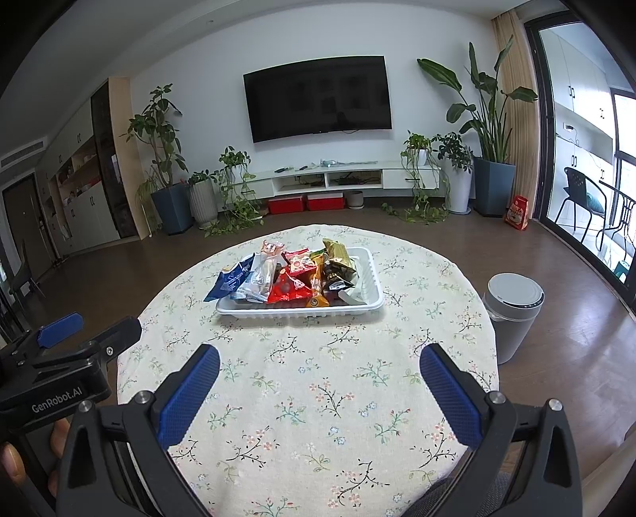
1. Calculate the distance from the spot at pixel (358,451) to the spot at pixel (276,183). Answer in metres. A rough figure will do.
From the spot at pixel (358,451) to the spot at pixel (276,183) it is 2.2 metres.
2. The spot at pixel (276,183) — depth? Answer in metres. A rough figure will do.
Relative to the camera, the spot at pixel (276,183) sits at a depth of 2.1 metres.
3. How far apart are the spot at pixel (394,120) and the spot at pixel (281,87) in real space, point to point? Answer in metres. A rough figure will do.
The spot at pixel (281,87) lies at a distance from the spot at pixel (394,120) of about 1.1 metres.
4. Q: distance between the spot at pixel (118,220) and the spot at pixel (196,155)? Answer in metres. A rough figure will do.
The vector from the spot at pixel (118,220) to the spot at pixel (196,155) has a length of 1.5 metres.
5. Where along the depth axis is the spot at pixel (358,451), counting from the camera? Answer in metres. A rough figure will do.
The spot at pixel (358,451) sits 0.2 metres from the camera.
